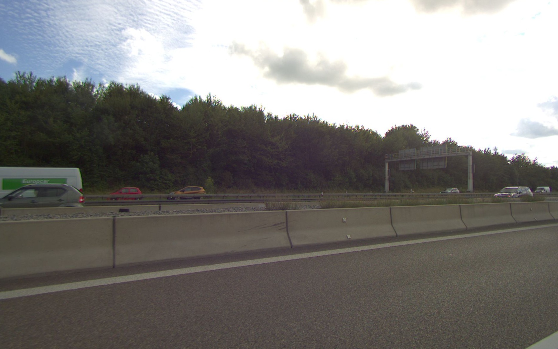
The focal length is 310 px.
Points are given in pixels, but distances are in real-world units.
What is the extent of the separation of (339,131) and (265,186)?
22.3 metres

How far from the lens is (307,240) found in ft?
23.6

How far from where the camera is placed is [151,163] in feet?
148

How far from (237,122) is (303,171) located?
51.0ft

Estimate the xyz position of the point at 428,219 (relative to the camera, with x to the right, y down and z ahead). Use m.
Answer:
(4.69, 1.34, 9.82)

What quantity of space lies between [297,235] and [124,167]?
148 feet

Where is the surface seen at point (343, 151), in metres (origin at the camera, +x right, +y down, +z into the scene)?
(13.23, -4.56, 64.41)

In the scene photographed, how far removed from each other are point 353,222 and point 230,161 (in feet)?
144

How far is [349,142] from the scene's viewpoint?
66931 millimetres

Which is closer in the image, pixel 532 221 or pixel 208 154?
pixel 532 221

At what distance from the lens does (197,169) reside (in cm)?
4884

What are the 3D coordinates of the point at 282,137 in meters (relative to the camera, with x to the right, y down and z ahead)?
(0.61, -6.01, 53.11)

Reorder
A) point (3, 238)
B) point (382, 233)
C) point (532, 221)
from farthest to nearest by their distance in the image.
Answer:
point (532, 221) > point (382, 233) > point (3, 238)

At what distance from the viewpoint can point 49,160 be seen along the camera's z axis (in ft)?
134

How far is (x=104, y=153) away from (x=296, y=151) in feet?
105

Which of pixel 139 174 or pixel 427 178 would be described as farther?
pixel 427 178

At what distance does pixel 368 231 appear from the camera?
827 cm

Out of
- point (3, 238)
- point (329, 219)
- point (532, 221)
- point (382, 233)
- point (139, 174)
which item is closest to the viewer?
point (3, 238)

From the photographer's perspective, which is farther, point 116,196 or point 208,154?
point 208,154

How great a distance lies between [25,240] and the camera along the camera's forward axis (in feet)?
15.2

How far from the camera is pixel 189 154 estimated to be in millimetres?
50788

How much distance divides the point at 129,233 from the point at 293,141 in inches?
2172

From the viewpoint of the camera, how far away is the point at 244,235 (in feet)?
21.4
